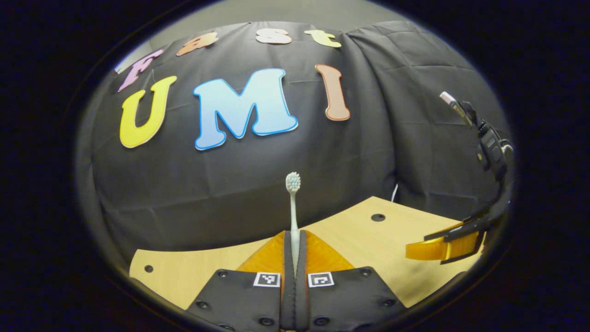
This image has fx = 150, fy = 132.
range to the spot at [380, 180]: 31.5 in
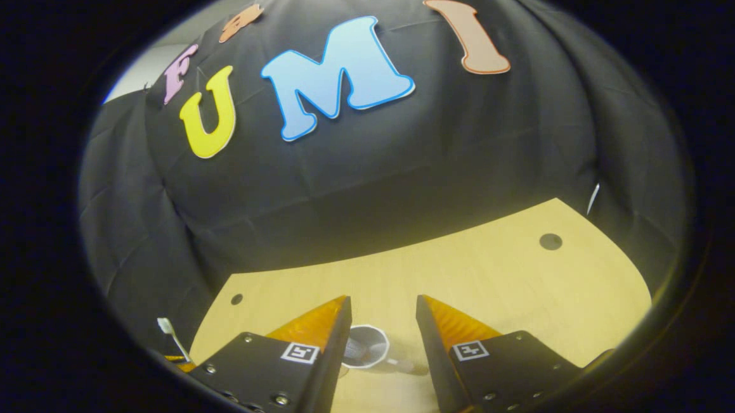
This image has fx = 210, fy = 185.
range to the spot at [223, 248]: 26.9 in
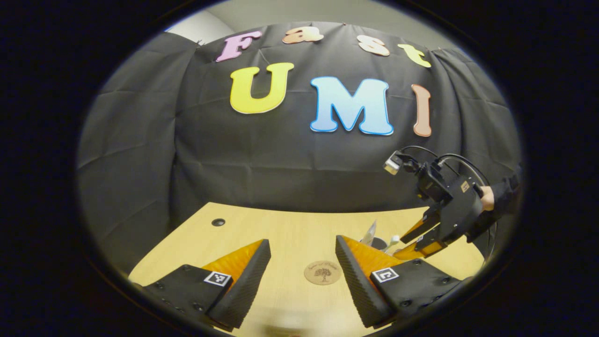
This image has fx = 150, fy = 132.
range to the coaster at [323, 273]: 13.0 in
